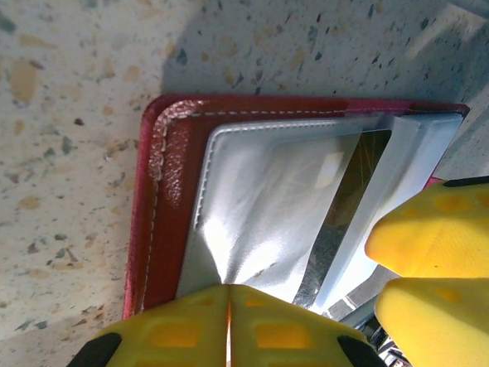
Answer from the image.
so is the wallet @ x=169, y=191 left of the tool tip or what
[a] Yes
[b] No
a
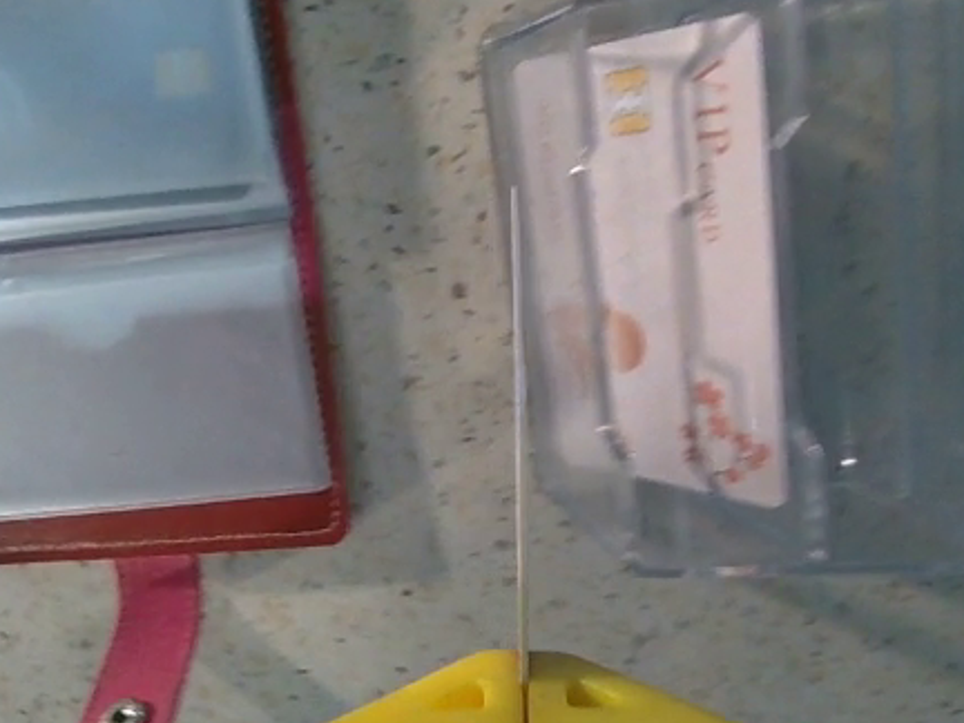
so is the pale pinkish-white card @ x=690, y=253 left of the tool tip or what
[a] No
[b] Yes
a
